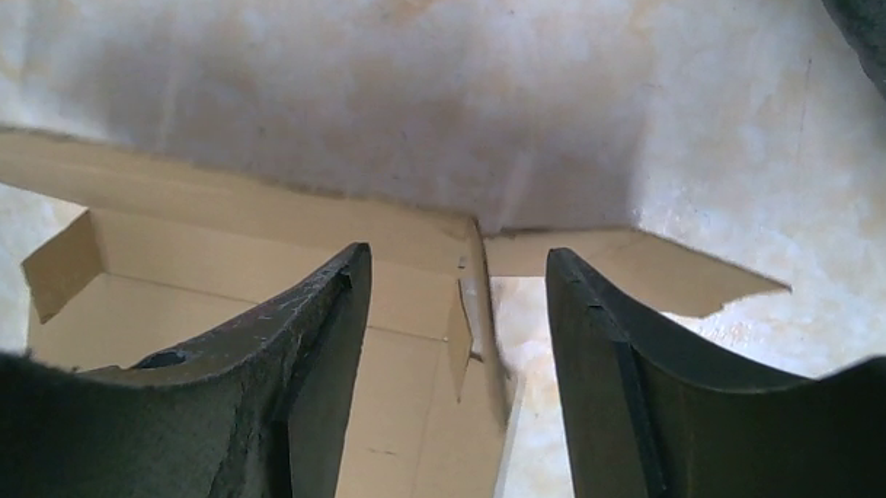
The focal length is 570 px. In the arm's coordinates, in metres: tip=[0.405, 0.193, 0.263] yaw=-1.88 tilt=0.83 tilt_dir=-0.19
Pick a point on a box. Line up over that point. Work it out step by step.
Box: pixel (218, 232)
Where the gripper would land: (503, 188)
Error right in the picture: about -0.207 m
Error up in the picture: about -0.035 m
Picture right, in the arm's axes = (cos(yaw), sin(yaw)) = (cos(-1.88), sin(-1.88)) = (-0.304, -0.953)
Picture up, in the arm's axes = (-sin(yaw), cos(yaw)) = (0.953, -0.304)
Move = error right * picture right + error up * picture up = -0.207 * (-0.304, -0.953) + (-0.035) * (0.953, -0.304) = (0.030, 0.208) m
New position = tip + move = (0.405, 0.193) + (0.030, 0.208) = (0.435, 0.401) m
Distance to move = sqrt(0.030^2 + 0.208^2) = 0.210 m
Already lined up (within 0.02 m)? 0.210 >= 0.02, so no
